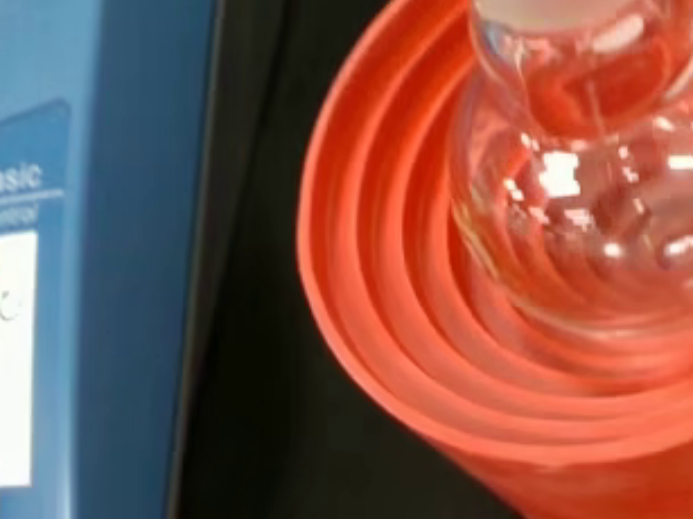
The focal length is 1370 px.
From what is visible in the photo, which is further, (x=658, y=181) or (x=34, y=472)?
(x=34, y=472)

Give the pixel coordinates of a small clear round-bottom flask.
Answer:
(619, 161)

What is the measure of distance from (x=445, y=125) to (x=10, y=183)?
2.77 inches

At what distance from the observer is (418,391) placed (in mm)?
179

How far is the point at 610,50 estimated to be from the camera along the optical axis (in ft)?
0.53

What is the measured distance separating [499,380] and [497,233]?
0.02m

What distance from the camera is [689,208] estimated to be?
0.18 m

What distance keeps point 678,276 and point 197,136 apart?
0.09 m

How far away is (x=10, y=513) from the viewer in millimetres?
215

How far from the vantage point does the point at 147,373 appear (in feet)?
0.73

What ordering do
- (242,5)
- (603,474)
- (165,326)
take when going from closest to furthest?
1. (603,474)
2. (165,326)
3. (242,5)

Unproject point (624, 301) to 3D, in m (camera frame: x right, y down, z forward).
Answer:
(0.037, 0.006, 0.182)

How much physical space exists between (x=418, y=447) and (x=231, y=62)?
79 mm

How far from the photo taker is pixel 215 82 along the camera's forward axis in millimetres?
244

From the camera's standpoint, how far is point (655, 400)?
0.542ft

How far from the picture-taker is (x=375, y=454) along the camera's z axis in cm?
23.1

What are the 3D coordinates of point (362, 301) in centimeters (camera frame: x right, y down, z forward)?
(0.2, 0.6, 19.0)

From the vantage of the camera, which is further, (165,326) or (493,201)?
(165,326)
